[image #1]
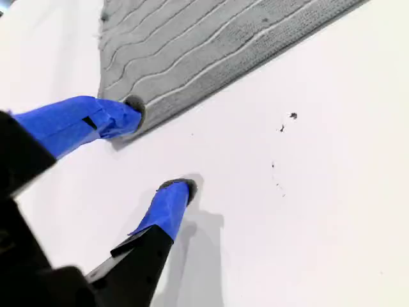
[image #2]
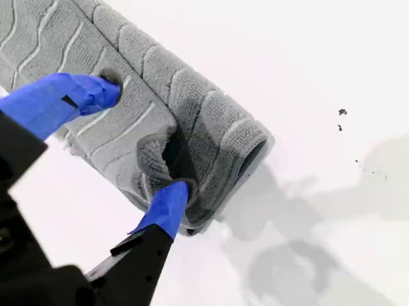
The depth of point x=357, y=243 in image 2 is 17.5 cm.
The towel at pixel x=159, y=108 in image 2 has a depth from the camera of 17.0 cm.
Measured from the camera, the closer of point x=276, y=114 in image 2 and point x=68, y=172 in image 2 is point x=276, y=114 in image 2.
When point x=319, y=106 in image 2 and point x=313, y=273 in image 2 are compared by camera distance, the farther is point x=313, y=273 in image 2.
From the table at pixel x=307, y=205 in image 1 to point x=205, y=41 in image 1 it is 13.8 cm.
